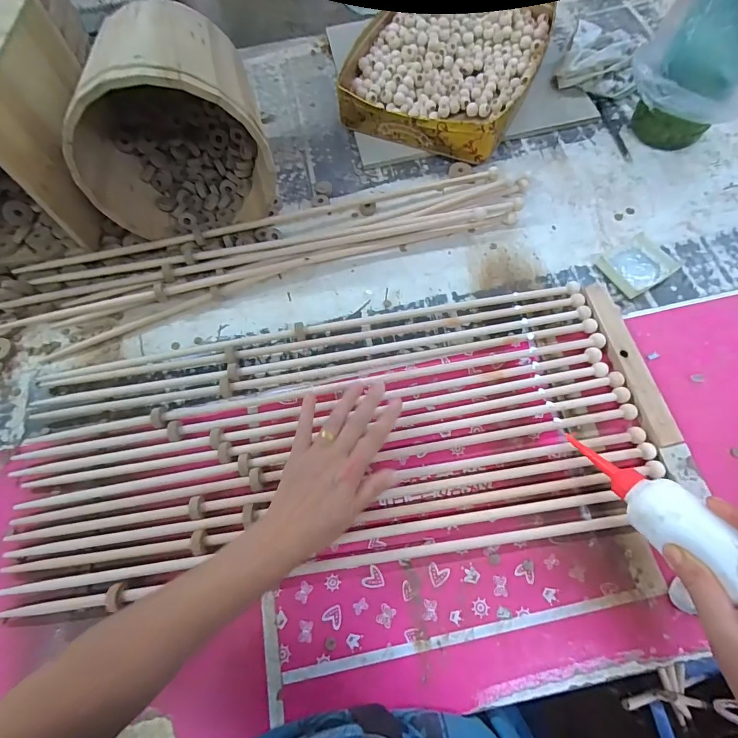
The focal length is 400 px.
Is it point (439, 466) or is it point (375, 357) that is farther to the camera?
point (375, 357)

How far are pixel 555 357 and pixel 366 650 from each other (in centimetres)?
38.8

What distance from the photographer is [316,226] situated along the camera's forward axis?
0.593 metres

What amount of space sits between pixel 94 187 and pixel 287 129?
0.335 meters

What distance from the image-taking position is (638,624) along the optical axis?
378 mm

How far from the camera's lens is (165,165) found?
1.915 feet

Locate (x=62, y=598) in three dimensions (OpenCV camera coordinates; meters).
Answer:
(-0.319, 0.239, 0.422)

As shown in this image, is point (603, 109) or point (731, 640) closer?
point (731, 640)

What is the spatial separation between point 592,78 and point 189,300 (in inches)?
28.60

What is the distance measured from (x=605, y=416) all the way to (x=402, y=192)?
0.425m

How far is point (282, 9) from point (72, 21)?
2.868 feet

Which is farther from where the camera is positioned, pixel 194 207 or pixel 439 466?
pixel 194 207

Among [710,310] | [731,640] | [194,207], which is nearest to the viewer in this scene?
[731,640]

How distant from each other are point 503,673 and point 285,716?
0.208m

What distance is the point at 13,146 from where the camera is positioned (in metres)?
0.445

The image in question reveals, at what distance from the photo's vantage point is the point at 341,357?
0.516m

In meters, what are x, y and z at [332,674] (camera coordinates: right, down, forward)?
(-0.035, 0.293, 0.383)

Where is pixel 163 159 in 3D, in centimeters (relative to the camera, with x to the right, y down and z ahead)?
(-29.8, -30.5, 58.2)

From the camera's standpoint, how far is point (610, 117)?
63.6cm

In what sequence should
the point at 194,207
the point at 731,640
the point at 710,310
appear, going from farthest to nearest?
the point at 194,207, the point at 710,310, the point at 731,640

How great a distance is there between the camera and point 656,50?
1.721ft

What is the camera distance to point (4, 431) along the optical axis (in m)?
0.507

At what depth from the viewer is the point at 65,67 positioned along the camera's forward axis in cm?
56.3
